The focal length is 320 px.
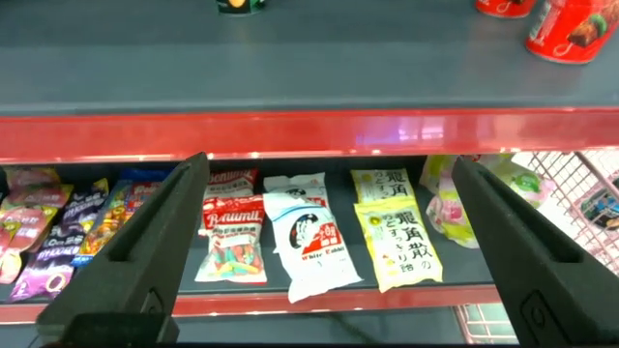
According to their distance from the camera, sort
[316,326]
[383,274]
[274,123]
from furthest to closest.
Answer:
[316,326] → [383,274] → [274,123]

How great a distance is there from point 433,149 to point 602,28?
0.19 metres

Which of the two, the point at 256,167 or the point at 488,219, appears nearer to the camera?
the point at 488,219

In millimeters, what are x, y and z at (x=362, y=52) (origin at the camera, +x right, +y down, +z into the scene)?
(53, -125, 310)

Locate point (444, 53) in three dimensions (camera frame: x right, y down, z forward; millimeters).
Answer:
(133, -124, 308)

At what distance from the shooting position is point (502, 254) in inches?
3.95

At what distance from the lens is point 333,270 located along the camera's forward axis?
1.701 feet

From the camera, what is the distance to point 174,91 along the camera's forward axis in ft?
0.86

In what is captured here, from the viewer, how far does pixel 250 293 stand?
1.710 ft

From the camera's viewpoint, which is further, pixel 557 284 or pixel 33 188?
pixel 33 188

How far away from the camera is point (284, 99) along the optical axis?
0.25 metres

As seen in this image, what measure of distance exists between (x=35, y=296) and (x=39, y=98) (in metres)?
0.43

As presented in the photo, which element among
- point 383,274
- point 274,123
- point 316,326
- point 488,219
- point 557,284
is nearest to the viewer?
point 557,284

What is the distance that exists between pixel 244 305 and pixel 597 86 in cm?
51.8

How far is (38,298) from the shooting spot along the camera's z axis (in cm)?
52.1

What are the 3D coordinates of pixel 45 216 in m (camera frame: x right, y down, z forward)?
(-0.506, 0.068, 0.615)

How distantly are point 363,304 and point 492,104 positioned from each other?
1.293 feet

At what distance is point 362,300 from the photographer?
0.53 meters

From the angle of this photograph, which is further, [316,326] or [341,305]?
[316,326]

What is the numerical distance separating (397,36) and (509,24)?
13.8 cm

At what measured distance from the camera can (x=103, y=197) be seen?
64.3cm

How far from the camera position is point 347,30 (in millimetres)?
346

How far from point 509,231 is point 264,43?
0.29 meters
